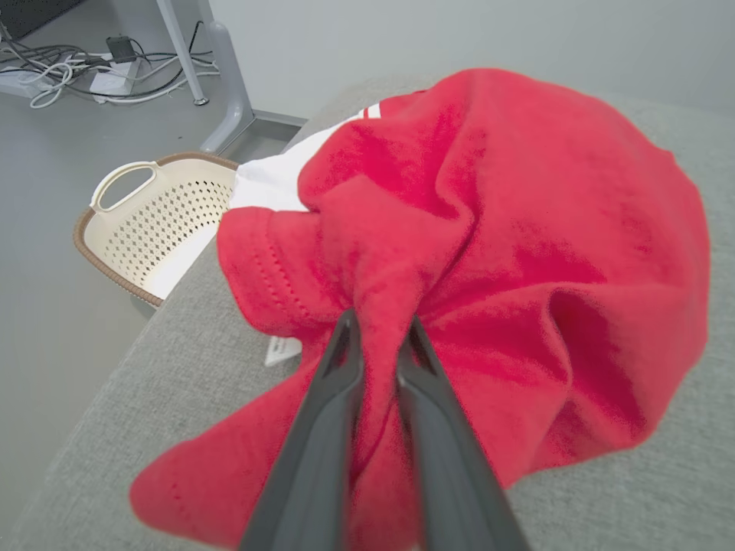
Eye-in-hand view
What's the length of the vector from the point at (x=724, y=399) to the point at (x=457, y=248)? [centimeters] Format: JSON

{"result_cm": 11.8}

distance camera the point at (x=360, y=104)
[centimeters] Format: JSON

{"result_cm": 29.7}

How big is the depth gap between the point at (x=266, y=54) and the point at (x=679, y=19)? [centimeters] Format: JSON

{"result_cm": 25.8}

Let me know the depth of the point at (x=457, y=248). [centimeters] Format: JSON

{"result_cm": 11.5}

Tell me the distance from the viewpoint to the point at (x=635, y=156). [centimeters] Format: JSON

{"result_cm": 12.7}

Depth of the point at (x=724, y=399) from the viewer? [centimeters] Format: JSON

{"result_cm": 12.6}

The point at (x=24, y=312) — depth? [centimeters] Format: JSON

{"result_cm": 65.0}

